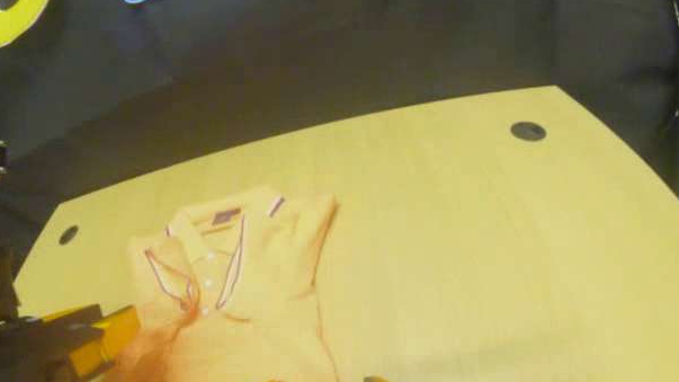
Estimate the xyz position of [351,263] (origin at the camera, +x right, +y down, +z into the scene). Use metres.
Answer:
(0.013, 0.085, 0.369)

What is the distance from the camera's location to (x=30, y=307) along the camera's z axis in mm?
416

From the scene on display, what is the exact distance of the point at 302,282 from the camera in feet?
1.142

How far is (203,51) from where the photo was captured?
53.5 cm

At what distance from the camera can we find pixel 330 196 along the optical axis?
1.481ft

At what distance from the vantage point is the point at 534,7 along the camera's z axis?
503 mm

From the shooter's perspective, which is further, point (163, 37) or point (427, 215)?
point (163, 37)

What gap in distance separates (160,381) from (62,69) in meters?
0.643

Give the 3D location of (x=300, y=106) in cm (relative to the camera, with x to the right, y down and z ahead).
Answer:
(-6.8, -17.2, 62.5)

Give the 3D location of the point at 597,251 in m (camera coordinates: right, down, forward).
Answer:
(0.267, 0.061, 0.297)

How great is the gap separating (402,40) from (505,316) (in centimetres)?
49.7

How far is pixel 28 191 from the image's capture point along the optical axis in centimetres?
66.1

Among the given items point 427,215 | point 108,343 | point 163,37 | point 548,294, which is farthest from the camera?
point 163,37

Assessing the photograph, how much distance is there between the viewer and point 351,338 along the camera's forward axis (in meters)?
0.290

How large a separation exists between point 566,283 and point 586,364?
3.66 inches

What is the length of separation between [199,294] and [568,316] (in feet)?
1.242

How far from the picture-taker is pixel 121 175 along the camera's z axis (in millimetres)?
677

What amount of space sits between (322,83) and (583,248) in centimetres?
48.7

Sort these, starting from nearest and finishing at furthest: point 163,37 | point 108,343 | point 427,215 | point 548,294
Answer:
point 108,343 → point 548,294 → point 427,215 → point 163,37

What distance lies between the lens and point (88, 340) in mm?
198

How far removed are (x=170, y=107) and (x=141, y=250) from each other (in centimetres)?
31.5

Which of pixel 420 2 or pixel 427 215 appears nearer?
pixel 427 215

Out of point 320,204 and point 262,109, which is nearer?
point 320,204
